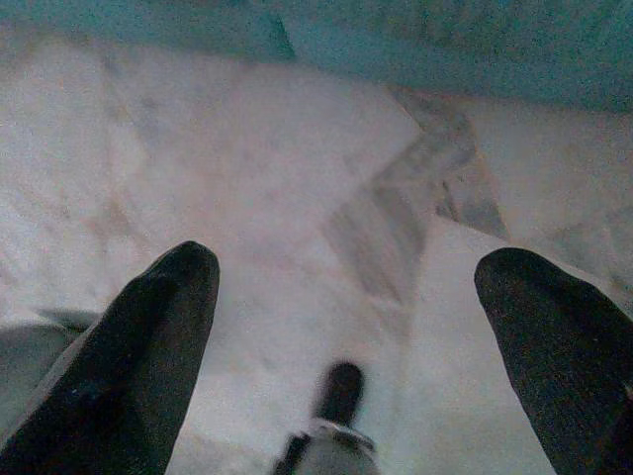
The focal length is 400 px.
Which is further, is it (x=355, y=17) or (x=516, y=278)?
(x=355, y=17)

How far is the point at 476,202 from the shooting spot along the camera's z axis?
66.0 cm

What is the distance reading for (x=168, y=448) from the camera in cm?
7.4

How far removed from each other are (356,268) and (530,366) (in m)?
0.577

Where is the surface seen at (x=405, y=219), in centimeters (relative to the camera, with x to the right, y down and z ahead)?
(14.3, -2.5, 66.1)

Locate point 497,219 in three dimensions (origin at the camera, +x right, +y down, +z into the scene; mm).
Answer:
(293, -25, 658)

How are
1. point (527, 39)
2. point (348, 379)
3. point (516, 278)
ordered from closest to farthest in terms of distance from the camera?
point (516, 278), point (527, 39), point (348, 379)

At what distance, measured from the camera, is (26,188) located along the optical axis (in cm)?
71.5

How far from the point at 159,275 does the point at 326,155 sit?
2.006ft

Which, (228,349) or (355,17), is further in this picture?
(228,349)

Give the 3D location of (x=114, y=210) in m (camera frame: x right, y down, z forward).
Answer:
(-0.350, -0.042, 0.698)

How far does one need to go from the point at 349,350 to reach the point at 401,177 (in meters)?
0.292

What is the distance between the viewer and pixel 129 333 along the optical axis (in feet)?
0.207

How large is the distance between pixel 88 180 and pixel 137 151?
0.101m

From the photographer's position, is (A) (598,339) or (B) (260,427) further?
(B) (260,427)

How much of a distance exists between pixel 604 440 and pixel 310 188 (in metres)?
0.620

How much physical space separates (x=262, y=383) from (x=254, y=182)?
1.075 ft

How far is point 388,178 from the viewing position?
66.6 cm

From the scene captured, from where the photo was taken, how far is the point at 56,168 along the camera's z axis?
2.337 feet

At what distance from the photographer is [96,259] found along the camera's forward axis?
69.6cm

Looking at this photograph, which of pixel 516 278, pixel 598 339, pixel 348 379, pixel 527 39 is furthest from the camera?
pixel 348 379

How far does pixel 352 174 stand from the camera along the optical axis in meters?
0.669

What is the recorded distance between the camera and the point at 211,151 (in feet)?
2.257
